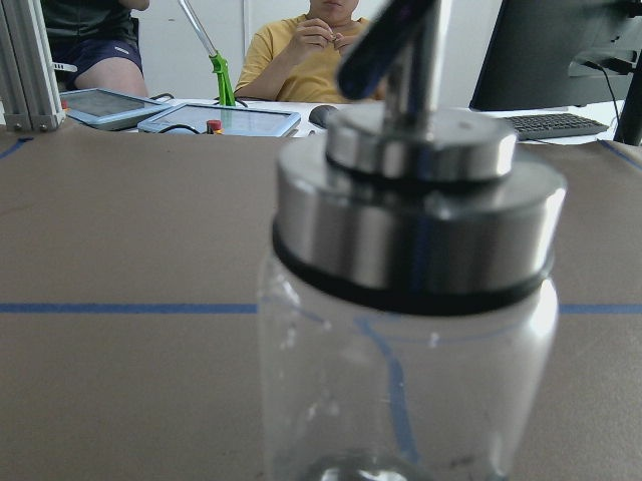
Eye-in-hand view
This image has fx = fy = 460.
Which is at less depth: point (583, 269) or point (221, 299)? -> Point (221, 299).
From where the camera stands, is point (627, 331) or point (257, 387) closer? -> Point (257, 387).
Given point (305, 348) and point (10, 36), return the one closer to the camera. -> Point (305, 348).
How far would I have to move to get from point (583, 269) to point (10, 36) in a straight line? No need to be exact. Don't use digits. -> Sixty-seven centimetres.
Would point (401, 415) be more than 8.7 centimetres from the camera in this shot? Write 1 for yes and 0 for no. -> 1
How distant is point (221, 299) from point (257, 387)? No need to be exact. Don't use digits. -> Nine centimetres.
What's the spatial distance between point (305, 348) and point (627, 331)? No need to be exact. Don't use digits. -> Twenty-five centimetres.
